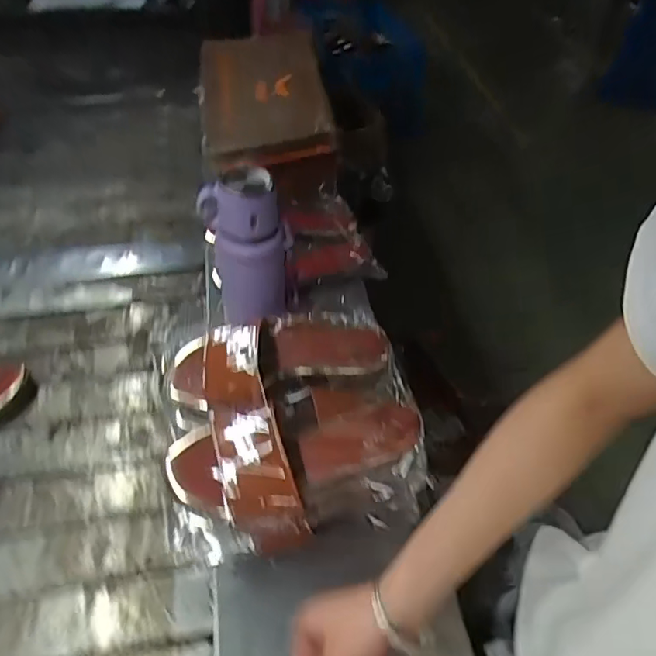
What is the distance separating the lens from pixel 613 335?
354 mm

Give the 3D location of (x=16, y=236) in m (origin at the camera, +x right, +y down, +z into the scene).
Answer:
(-0.539, -0.159, 0.926)

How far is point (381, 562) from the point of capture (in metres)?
0.610

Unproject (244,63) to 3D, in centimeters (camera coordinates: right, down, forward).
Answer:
(-15.7, -50.0, 101.0)

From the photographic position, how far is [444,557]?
411 mm

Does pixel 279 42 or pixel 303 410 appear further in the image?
pixel 279 42

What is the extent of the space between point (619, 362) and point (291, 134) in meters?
0.914

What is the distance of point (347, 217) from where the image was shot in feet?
3.093

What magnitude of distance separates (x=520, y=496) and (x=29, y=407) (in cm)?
60.8

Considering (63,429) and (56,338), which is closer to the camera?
(63,429)

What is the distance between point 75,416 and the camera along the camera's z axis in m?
0.687

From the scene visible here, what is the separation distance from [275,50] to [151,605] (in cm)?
87.4

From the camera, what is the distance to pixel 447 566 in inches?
16.09

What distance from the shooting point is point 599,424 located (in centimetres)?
37.0

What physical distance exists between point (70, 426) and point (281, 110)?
70.4 cm

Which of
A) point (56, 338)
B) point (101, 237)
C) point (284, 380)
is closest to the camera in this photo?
point (284, 380)

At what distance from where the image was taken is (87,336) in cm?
78.1

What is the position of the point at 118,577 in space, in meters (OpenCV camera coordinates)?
(-0.219, 0.261, 0.560)

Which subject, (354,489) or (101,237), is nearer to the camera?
(354,489)

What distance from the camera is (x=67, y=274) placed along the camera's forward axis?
873 millimetres

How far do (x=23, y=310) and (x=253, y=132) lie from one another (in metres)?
0.561

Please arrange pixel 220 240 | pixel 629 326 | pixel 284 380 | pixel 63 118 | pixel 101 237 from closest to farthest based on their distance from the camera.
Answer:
pixel 629 326 < pixel 284 380 < pixel 220 240 < pixel 101 237 < pixel 63 118

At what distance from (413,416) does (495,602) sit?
0.813 feet
